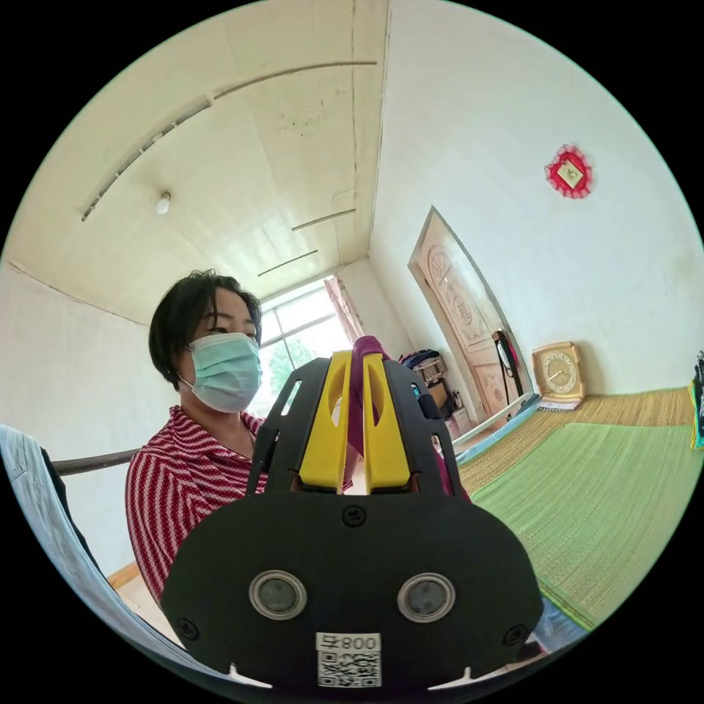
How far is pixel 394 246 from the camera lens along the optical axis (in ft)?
7.48

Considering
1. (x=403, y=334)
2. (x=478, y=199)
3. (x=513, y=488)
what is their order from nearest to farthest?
(x=513, y=488), (x=478, y=199), (x=403, y=334)

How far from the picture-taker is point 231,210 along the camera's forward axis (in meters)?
1.47

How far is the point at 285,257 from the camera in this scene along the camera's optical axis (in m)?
2.52

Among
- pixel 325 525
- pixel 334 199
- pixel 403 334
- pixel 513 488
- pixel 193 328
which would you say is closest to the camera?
pixel 325 525

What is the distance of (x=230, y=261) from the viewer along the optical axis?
210.8 centimetres

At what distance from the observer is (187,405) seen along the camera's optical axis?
29.5 centimetres

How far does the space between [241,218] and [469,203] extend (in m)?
2.01

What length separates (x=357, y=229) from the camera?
8.316 ft

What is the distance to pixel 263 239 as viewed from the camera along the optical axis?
2045mm

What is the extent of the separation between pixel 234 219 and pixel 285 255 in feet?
3.09

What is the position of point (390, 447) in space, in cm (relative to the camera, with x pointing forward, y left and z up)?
(6.8, -1.4, -3.2)

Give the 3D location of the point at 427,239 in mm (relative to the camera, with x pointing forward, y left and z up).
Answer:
(1684, -740, 1120)

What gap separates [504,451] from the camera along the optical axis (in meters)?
0.84

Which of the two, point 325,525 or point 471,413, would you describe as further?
point 471,413

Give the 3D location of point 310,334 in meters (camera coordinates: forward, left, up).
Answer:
(3.305, 0.639, 0.390)

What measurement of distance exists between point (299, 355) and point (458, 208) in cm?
285.1

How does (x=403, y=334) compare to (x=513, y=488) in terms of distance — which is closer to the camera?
(x=513, y=488)

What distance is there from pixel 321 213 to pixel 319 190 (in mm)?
347

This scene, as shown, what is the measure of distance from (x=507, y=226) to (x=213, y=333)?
1457mm

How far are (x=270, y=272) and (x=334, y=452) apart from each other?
310.4cm

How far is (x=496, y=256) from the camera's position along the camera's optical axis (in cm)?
104.2
